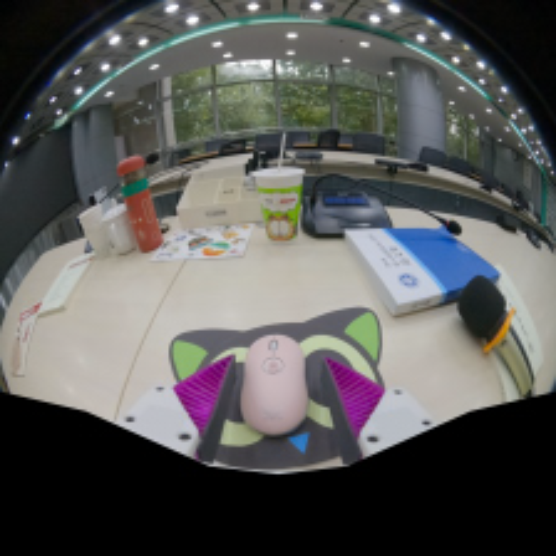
Taking the spot at pixel <197, 338> as the reference, the spot at pixel <368, 284> is farther away by 64 mm.
Taking the spot at pixel <338, 348> as the reference, the spot at pixel <457, 276> is farther away by 35 mm.
Taking the spot at pixel <433, 405> as the reference, the spot at pixel <217, 120> is farther away by 3681 mm.
